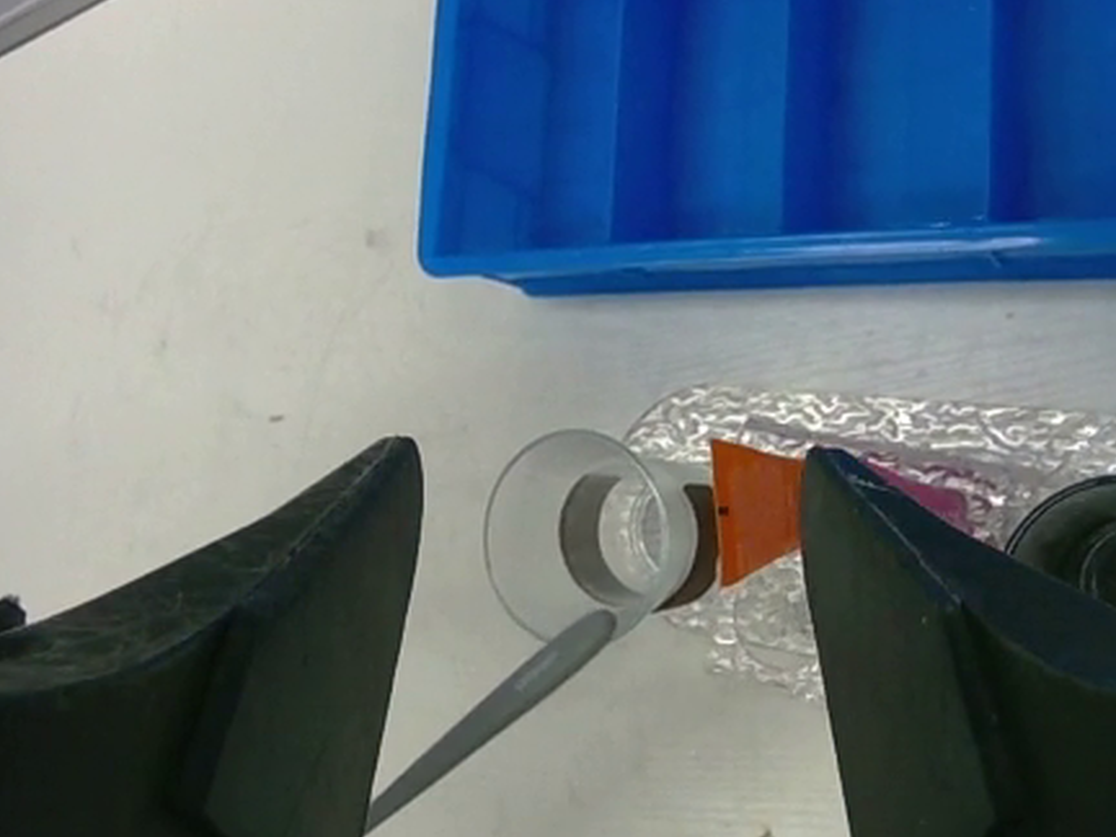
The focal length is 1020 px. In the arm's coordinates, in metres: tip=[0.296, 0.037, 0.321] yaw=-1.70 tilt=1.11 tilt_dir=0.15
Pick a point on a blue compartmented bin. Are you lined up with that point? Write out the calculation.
Blue compartmented bin: at (931, 19)
Where the gripper would land if lowered straight down: (983, 497)
Offset right in the picture: about -0.009 m
Offset up in the picture: about 0.215 m
Picture right, in the arm's axes = (cos(yaw), sin(yaw)) = (cos(-1.70), sin(-1.70)) = (-0.129, -0.992)
Picture up, in the arm's axes = (-sin(yaw), cos(yaw)) = (0.992, -0.129)
Move = offset right * picture right + offset up * picture up = -0.009 * (-0.129, -0.992) + 0.215 * (0.992, -0.129) = (0.214, -0.019) m
Goal = tip + move = (0.296, 0.037) + (0.214, -0.019) = (0.510, 0.018) m
Length of the move = sqrt(0.214^2 + (-0.019)^2) = 0.215 m
Lined up (within 0.02 m)? 0.215 >= 0.02, so no
